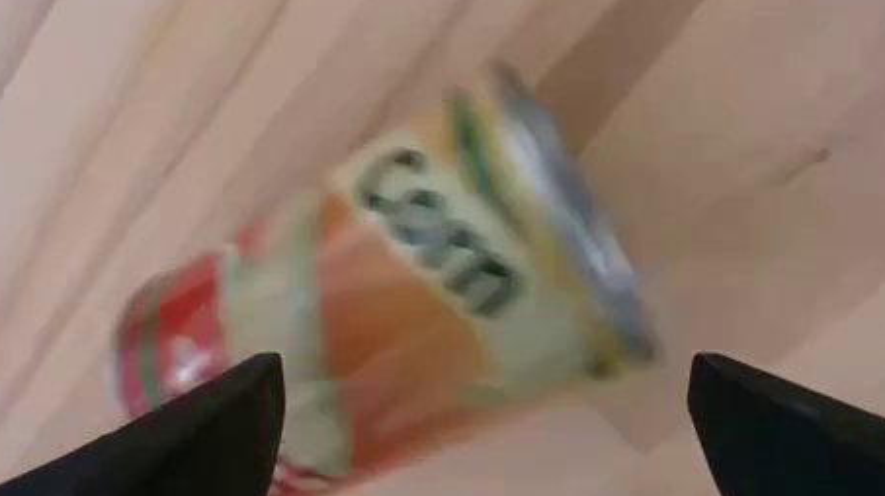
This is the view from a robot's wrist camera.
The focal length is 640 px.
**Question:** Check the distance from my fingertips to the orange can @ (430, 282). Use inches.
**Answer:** 0.8

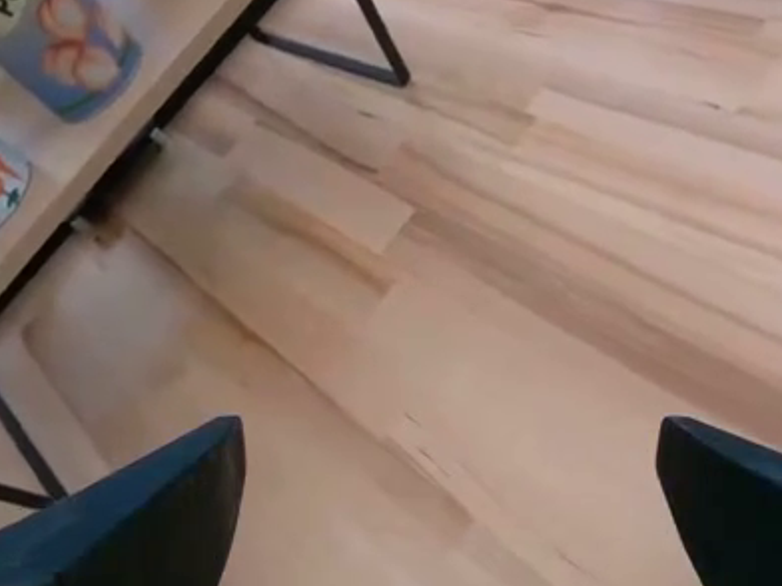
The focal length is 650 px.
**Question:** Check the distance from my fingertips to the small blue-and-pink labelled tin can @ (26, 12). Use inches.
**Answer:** 13.6

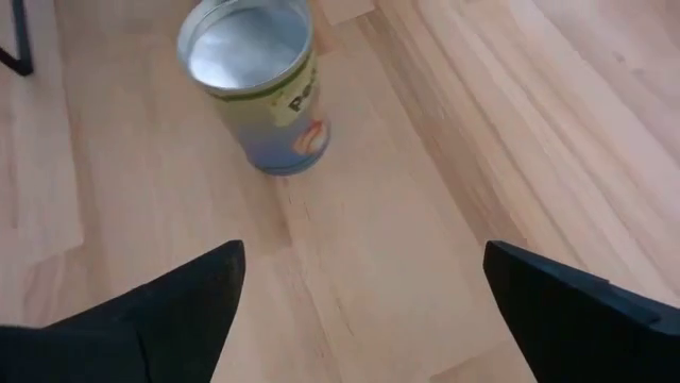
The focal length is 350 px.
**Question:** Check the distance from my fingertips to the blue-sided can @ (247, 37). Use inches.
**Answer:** 5.1

